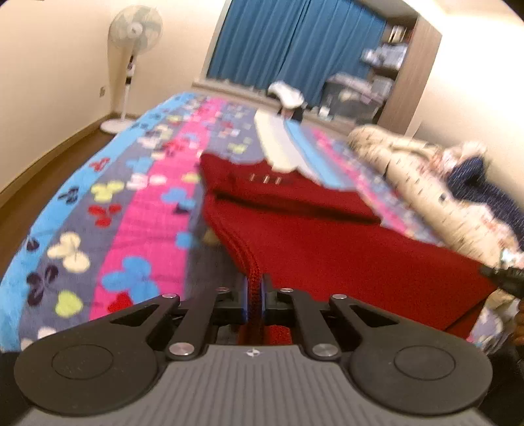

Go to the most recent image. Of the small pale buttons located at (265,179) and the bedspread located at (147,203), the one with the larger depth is the small pale buttons.
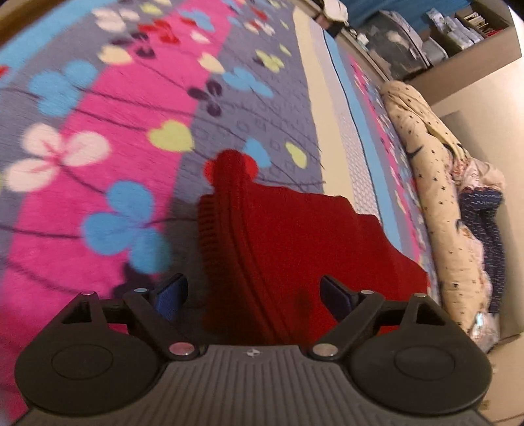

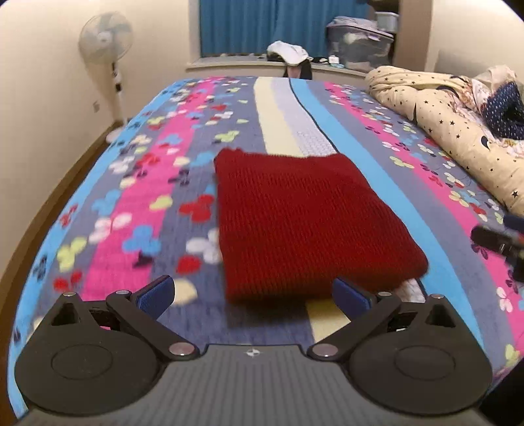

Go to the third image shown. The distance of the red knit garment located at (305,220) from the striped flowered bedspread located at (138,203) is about 32.0 centimeters.
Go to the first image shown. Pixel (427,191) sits 94.8 centimeters from the camera.
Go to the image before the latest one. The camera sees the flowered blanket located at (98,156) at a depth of 15.5 centimeters.
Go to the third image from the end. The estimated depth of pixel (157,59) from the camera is 166.9 centimeters.
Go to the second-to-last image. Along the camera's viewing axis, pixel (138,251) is 15.6 centimeters out.
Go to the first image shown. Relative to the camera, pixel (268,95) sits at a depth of 220.2 centimeters.
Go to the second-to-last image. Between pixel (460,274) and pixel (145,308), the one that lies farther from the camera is pixel (460,274).
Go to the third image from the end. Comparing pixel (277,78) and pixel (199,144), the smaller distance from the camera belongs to pixel (199,144).
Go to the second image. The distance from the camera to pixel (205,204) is 16.5 centimeters.
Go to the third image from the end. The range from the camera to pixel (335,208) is 55.6 centimeters.
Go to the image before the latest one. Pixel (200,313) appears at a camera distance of 16.8 centimeters.
